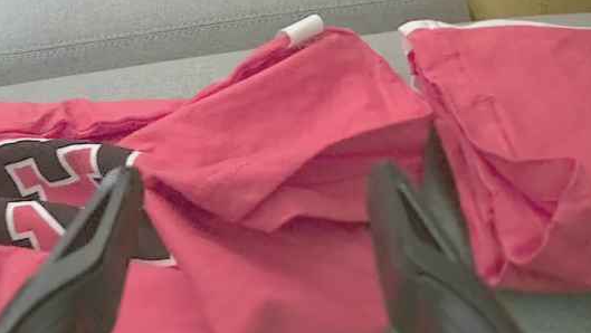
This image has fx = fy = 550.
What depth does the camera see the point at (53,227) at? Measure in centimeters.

Approx. 20.5 centimeters.

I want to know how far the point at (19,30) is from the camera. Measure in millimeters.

Approx. 536 millimeters.

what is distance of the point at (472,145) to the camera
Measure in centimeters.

Approx. 20.0 centimeters.

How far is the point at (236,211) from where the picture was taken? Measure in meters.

Approx. 0.168 meters.

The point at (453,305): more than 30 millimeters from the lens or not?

Yes.

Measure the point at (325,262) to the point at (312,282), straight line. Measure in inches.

Approx. 0.4 inches.

